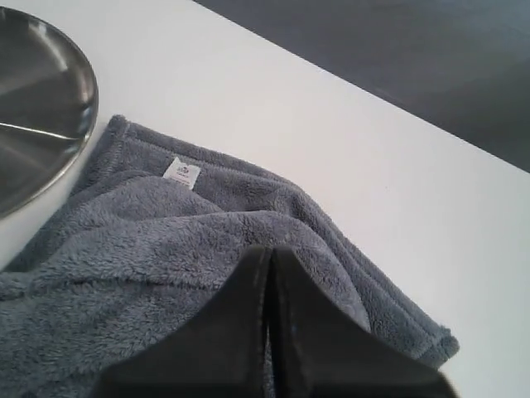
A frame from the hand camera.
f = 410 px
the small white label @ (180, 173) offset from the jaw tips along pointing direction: 25.5 cm
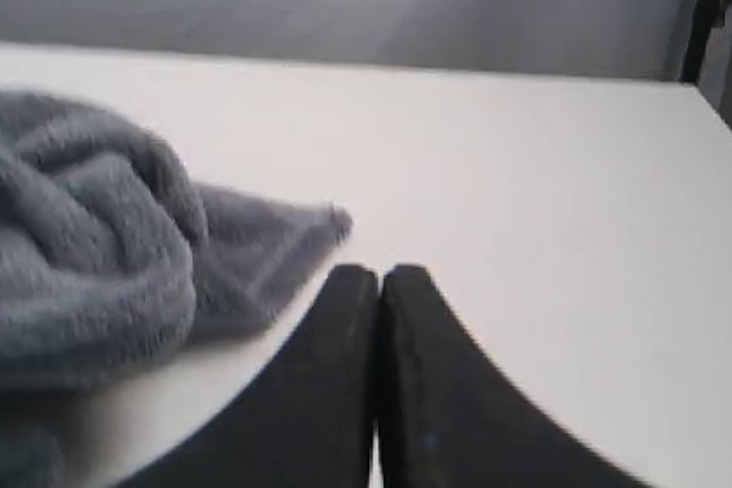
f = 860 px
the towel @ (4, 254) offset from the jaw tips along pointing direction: 19.6 cm
